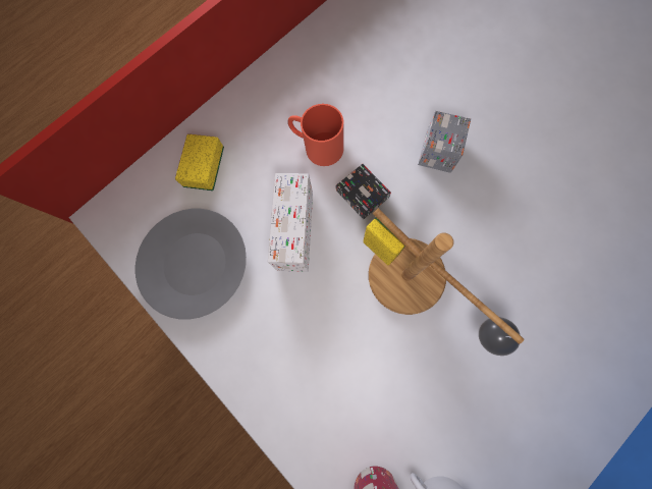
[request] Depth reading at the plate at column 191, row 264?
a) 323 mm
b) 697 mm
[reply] b)
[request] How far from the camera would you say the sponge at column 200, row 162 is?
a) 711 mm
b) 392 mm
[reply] a)
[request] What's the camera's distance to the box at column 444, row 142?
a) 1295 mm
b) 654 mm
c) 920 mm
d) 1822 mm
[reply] b)
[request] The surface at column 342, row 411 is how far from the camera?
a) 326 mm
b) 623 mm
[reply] b)
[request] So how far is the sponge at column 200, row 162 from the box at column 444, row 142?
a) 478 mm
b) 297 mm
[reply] a)
